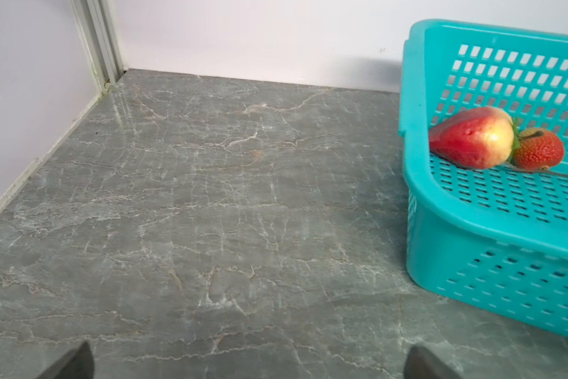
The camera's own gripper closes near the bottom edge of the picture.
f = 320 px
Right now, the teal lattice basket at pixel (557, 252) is 14 centimeters from the gripper tips.
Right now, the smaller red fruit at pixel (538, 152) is 36 centimeters from the gripper tips.
